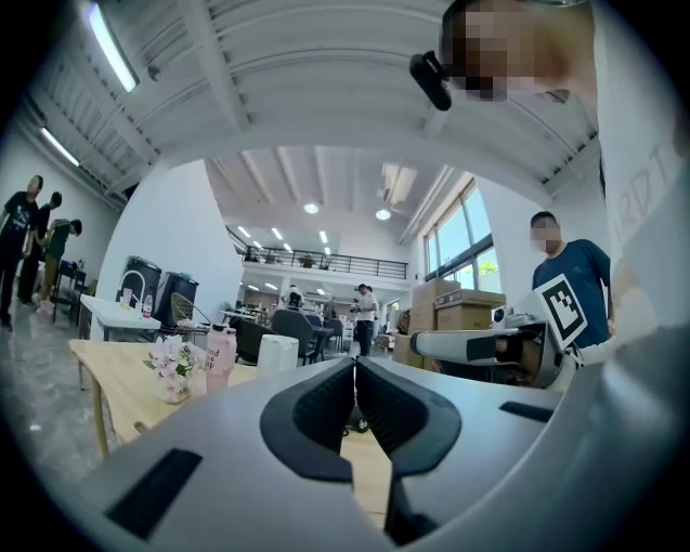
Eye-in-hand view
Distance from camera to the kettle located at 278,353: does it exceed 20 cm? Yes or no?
Yes.
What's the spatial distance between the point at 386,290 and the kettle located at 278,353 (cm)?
Around 628.1 cm.
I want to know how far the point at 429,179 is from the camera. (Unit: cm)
Around 430.3 cm.
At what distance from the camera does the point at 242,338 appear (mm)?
Around 1109 mm.
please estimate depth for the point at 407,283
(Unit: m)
Around 6.220 m.
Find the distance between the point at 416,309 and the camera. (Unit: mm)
Around 2531 mm.
